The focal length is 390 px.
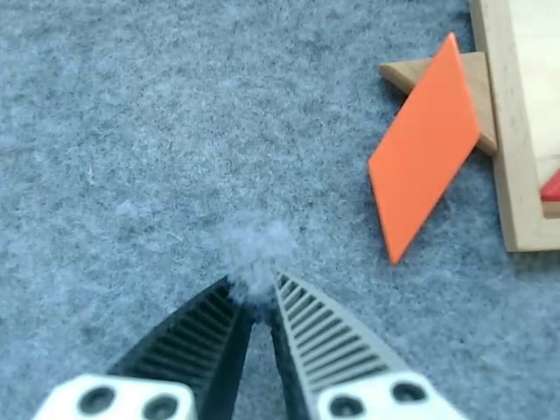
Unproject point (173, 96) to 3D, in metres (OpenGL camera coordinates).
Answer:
(-0.038, 0.040, -0.140)

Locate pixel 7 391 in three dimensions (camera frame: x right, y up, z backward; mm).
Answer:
(-91, -60, -130)

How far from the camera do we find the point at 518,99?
4.84 inches

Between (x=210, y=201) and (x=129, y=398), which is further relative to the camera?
(x=210, y=201)

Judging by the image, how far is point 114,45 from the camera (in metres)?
0.144

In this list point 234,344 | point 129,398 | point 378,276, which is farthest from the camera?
point 378,276

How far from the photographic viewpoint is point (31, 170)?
140mm

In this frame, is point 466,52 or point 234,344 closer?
point 234,344

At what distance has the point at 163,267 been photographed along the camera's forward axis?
0.433ft

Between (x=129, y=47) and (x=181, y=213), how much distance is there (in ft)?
0.210

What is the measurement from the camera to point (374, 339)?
89 mm

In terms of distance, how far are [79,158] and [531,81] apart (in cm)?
15.5

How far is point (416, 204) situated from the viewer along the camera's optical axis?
116 millimetres

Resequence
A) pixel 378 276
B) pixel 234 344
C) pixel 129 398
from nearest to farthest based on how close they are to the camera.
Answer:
pixel 129 398 → pixel 234 344 → pixel 378 276

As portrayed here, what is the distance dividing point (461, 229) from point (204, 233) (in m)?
0.083

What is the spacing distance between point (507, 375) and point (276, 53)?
0.127m

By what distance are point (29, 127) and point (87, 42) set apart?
3.7 centimetres

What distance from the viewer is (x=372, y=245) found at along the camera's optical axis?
5.03 inches

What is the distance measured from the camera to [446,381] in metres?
0.121

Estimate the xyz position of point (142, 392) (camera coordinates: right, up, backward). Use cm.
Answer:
(-2.6, -3.4, -7.3)

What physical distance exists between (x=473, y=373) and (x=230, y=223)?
88mm

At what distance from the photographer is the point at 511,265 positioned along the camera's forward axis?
0.124 m

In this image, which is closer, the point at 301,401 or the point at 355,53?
the point at 301,401
